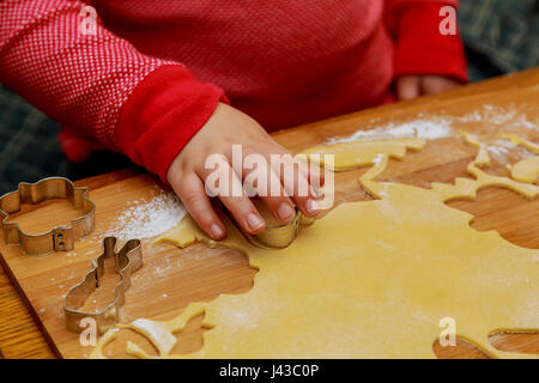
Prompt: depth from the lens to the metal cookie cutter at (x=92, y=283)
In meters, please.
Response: 0.521 metres

